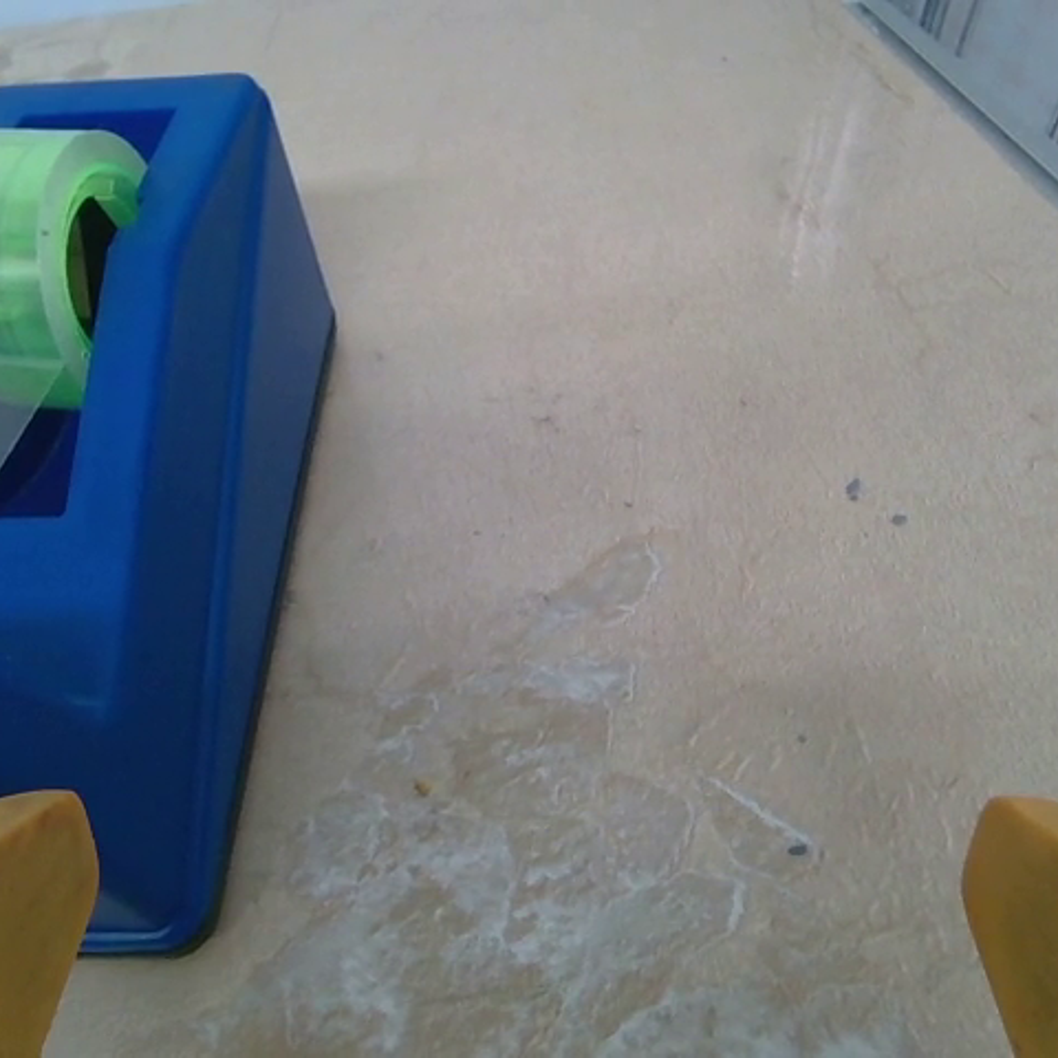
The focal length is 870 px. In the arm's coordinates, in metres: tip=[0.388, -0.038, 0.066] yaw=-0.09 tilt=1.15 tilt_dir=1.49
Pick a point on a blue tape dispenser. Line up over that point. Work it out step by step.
Blue tape dispenser: pixel (89, 488)
Where the gripper would land: (540, 955)
Gap right in the image ≈ -0.064 m
Gap up in the image ≈ 0.049 m
Image right, in the arm's axes = (cos(yaw), sin(yaw)) = (cos(-0.09), sin(-0.09)) = (0.996, -0.090)
Image up, in the arm's axes = (-sin(yaw), cos(yaw)) = (0.090, 0.996)
Move = gap right * image right + gap up * image up = -0.064 * (0.996, -0.090) + 0.049 * (0.090, 0.996) = (-0.059, 0.055) m
New position = tip + move = (0.388, -0.038) + (-0.059, 0.055) = (0.329, 0.017) m
Length of the move = sqrt((-0.059)^2 + 0.055^2) = 0.081 m
Lined up before the move (within 0.02 m)? 0.081 >= 0.02, so no
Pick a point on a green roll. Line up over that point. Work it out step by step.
Green roll: pixel (27, 263)
Where the gripper would land: (540, 955)
Gap right in the image ≈ -0.072 m
Gap up in the image ≈ 0.076 m
Image right, in the arm's axes = (cos(yaw), sin(yaw)) = (cos(-0.09), sin(-0.09)) = (0.996, -0.090)
Image up, in the arm's axes = (-sin(yaw), cos(yaw)) = (0.090, 0.996)
Move = gap right * image right + gap up * image up = -0.072 * (0.996, -0.090) + 0.076 * (0.090, 0.996) = (-0.065, 0.082) m
New position = tip + move = (0.388, -0.038) + (-0.065, 0.082) = (0.323, 0.044) m
Length of the move = sqrt((-0.065)^2 + 0.082^2) = 0.105 m
Lined up before the move (within 0.02 m)? 0.105 >= 0.02, so no
